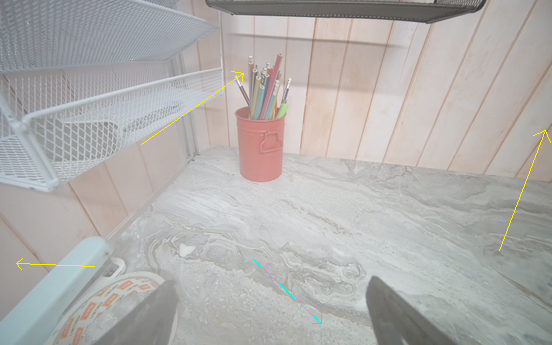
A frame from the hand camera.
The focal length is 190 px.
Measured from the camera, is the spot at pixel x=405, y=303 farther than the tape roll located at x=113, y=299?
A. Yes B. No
B
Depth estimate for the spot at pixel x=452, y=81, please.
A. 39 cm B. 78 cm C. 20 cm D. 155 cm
A
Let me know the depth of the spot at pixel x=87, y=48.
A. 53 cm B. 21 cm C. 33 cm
B
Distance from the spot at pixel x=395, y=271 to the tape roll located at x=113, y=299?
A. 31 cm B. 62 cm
A
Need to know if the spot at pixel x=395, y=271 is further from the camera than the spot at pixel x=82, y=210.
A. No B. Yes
A
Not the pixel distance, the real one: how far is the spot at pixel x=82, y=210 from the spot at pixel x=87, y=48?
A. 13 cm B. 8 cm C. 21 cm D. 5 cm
C
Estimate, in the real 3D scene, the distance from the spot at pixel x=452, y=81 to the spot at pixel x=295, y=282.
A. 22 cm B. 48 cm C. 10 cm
B
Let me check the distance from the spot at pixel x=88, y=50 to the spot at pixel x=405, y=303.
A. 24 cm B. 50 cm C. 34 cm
C
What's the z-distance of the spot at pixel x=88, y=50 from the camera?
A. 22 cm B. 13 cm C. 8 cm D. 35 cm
A
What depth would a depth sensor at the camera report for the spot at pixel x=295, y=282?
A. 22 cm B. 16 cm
A
